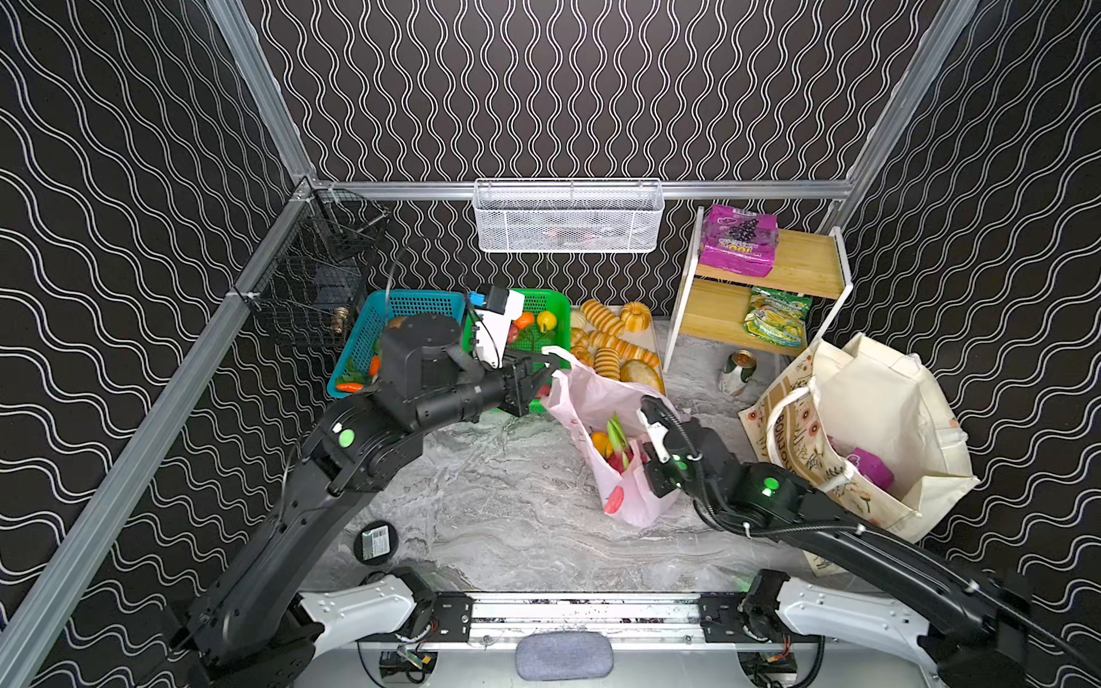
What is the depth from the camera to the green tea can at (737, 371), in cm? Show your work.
Edge pixels: (726, 392), (748, 350)
Real size ≈ 11.5 cm
Size in the image = √((748 − 726)² + (392 − 350)²) = 47 px
Focal length ≈ 430 px
Depth = focal length × real size ÷ size in the image = 430 × 11.5 ÷ 47 = 105.2 cm
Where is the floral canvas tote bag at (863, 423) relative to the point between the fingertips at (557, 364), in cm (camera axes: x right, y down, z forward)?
59.2, 11.5, 26.3
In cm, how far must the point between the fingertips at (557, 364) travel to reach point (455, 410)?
16.4
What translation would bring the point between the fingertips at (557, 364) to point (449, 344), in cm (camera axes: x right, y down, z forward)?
-9.9, -1.8, -17.6
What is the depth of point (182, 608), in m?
0.39
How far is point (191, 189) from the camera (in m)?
0.64
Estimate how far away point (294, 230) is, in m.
0.85
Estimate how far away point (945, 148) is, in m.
0.74
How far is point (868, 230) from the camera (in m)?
0.92
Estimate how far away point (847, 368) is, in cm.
79.3
